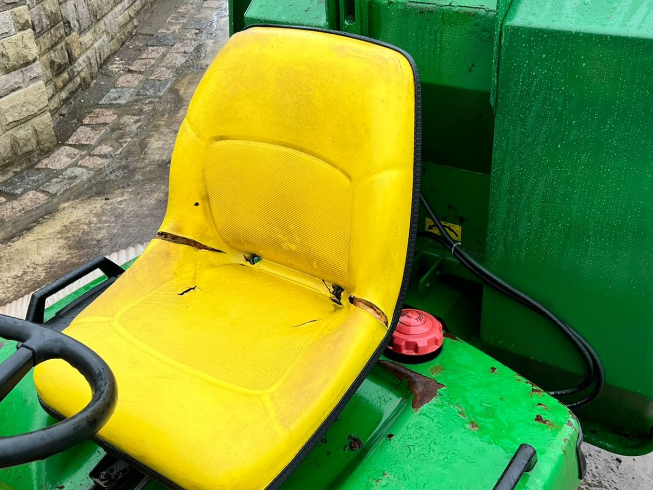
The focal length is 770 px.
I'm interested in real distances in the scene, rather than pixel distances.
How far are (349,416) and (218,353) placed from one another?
1.02 feet

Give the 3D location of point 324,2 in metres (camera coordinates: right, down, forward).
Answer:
(0.00, -0.59, 1.91)

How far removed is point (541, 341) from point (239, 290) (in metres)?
0.72

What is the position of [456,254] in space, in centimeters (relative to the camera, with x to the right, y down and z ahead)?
(31, 2, 182)

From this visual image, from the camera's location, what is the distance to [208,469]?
1.29 m

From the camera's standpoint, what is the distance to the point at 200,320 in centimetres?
167

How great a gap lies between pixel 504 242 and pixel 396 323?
34 cm

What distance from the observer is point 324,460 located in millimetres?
1539

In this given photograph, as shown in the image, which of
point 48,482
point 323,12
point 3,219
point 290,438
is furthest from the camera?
point 3,219

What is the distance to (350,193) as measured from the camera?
5.17 ft

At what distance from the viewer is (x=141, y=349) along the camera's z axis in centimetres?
156

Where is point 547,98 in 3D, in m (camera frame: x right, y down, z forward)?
(0.44, -0.29, 1.55)

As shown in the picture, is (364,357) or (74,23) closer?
(364,357)

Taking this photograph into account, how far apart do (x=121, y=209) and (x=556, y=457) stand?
2930 mm

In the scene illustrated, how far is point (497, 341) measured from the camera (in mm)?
1890

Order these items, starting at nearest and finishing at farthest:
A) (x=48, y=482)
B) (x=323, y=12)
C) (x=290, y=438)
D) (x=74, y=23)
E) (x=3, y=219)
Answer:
(x=290, y=438)
(x=48, y=482)
(x=323, y=12)
(x=3, y=219)
(x=74, y=23)

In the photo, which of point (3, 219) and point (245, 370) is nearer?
point (245, 370)

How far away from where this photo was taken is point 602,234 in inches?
63.0

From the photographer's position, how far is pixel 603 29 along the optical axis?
1.45 metres

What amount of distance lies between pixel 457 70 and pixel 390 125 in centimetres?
32

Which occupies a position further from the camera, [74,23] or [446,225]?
[74,23]

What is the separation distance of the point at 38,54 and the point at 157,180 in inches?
46.2

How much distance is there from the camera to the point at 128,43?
6313 millimetres
